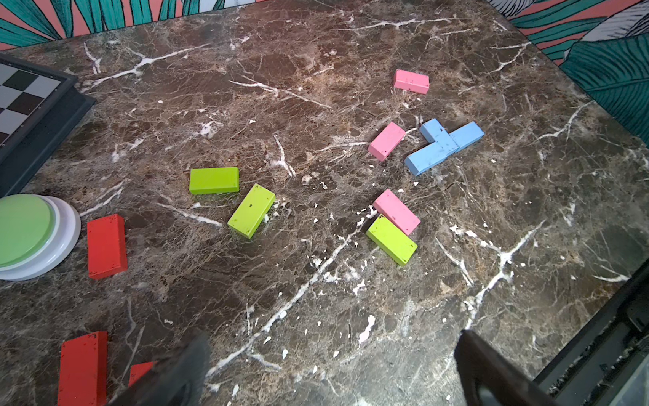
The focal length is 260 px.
**Question:** Range to the surface at [603, 337] in centimetres?
**Answer:** 32.0 centimeters

**Question:** Please report the distance between the lens and the surface at [359, 289]. In centimetres, please.
**Answer:** 31.1 centimeters

**Question:** Looking at this photo, what's the depth of the surface at [549, 331] in centimetres?
**Answer:** 31.5 centimeters

**Question:** Given the surface at [533, 171] and the surface at [116, 338], return the one farther from the camera.
**Answer:** the surface at [533, 171]

